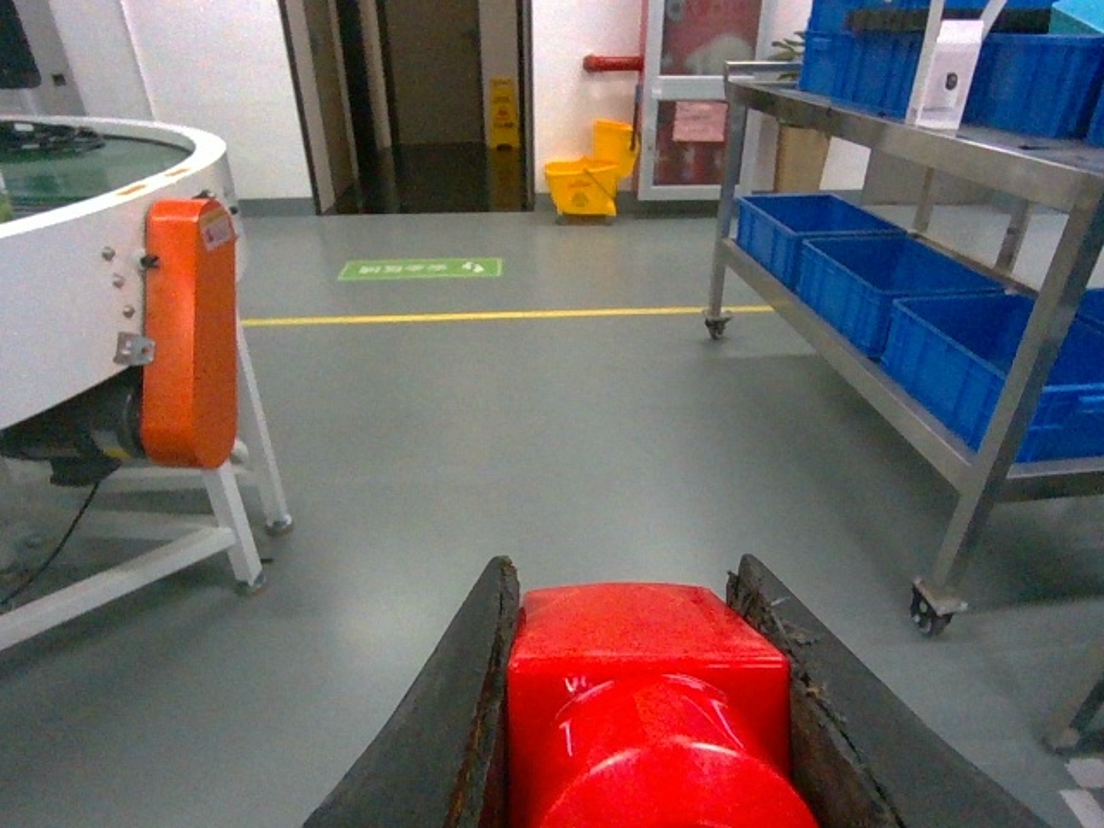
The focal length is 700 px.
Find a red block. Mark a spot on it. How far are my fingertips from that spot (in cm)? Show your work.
Where the fingertips would meet: at (622, 588), depth ≈ 10.1 cm
Red block: at (647, 692), depth ≈ 7.4 cm
Ahead = object depth − fingertip depth = 7.4 − 10.1 = -2.7 cm
Right of the fingertips ≈ 0.0 cm
Down from the fingertips ≈ 0.5 cm
Distance = √(ahead² + right² + down²) = √((-2.7)² + 0.0² + 0.5²) = 2.7 cm
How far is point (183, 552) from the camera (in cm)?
138.5
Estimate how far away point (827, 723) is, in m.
0.066
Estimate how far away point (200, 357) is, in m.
1.123
